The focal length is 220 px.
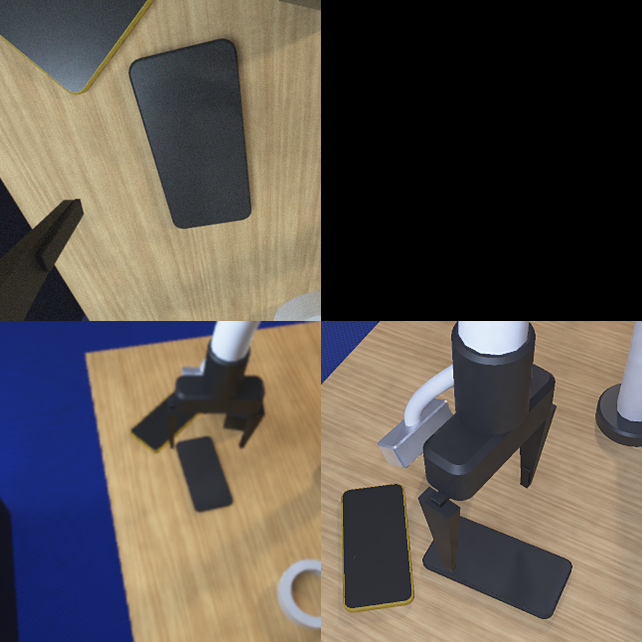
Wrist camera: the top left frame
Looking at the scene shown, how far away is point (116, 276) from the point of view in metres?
0.252

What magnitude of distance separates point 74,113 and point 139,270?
0.579ft

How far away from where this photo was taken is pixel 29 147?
188 mm

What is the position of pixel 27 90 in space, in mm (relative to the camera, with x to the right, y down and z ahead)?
(-94, -50, 167)

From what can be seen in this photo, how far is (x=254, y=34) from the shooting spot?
0.442 feet

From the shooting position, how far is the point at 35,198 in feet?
0.695

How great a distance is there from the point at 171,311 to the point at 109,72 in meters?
0.278

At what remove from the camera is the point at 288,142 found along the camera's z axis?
0.163 meters

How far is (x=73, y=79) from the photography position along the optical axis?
15.2 centimetres

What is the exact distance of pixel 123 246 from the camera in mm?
230

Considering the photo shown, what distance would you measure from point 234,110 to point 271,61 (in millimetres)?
39

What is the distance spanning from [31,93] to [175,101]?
0.339ft

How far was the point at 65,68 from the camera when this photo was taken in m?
0.149

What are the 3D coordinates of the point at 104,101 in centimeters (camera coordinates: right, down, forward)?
(-4.0, -4.2, 16.5)

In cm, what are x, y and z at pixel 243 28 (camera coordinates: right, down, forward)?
(5.2, -8.3, 13.4)

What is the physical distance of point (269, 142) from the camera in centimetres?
16.5

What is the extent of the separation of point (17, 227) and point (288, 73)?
716 mm

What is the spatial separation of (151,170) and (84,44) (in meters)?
0.099
